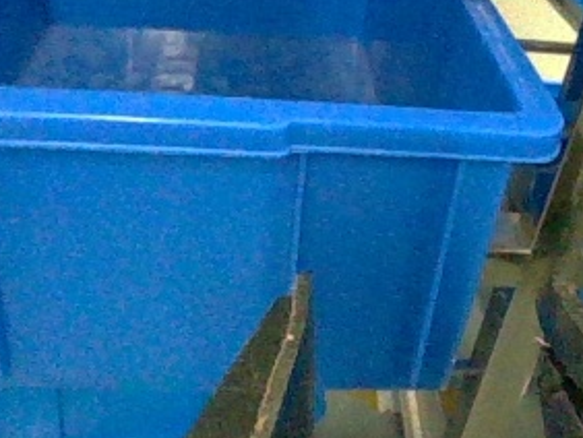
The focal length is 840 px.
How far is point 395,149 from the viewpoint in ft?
1.089

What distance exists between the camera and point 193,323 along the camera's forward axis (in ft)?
1.296

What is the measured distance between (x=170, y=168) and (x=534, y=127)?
148mm

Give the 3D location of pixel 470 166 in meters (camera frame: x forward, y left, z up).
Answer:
(0.345, -0.075, 0.022)

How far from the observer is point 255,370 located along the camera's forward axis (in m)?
0.085

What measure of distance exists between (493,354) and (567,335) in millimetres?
576

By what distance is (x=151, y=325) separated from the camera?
15.54 inches

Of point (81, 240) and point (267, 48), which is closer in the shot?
point (81, 240)

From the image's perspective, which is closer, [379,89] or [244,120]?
[244,120]

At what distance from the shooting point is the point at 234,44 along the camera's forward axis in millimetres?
772

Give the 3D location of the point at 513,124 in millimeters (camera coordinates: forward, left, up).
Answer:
(335, -91, 39)

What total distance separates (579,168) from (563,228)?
0.168 ft

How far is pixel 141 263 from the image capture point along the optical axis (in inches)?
14.58

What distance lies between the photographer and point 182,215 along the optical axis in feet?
1.158

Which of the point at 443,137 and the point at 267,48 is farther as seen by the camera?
the point at 267,48

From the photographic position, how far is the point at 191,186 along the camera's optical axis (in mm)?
343

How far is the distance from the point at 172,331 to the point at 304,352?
0.312m
